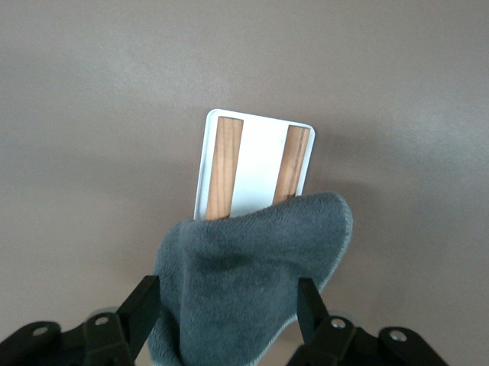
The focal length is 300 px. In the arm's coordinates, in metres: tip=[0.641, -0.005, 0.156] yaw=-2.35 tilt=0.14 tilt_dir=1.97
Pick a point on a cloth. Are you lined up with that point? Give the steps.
Cloth: pixel (230, 272)
Going straight down, the gripper lands at: (233, 271)
Gap right in the picture ≈ -0.002 m
Gap up in the picture ≈ -0.001 m
Picture right, in the arm's axes = (cos(yaw), sin(yaw)) = (cos(-2.35), sin(-2.35)) = (-0.703, -0.711)
Picture up, in the arm's axes = (-sin(yaw), cos(yaw)) = (0.711, -0.703)
Move = gap right × picture right + gap up × picture up = -0.002 × (-0.703, -0.711) + (-0.001) × (0.711, -0.703) = (0.001, 0.002) m
Target = tip + move = (0.641, -0.005) + (0.001, 0.002) = (0.642, -0.003) m
Distance to move = √(0.001² + 0.002²) = 0.002 m
Lined up (within 0.02 m)? 0.002 < 0.02, so yes
